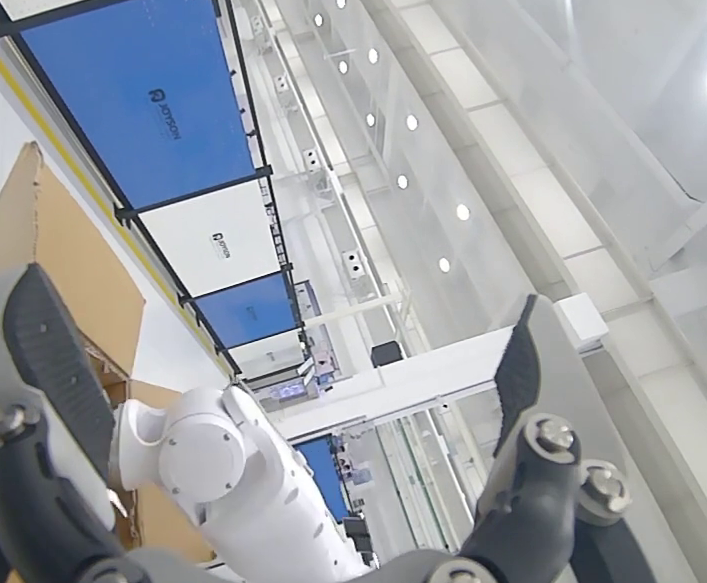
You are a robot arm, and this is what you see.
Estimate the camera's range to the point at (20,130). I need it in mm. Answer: 2001
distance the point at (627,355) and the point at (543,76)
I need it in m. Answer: 2.850
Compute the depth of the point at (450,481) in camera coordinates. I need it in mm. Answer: 6516
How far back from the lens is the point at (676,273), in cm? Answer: 444.1
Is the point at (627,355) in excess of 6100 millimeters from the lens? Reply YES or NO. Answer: NO
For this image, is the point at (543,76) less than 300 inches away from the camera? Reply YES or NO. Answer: YES
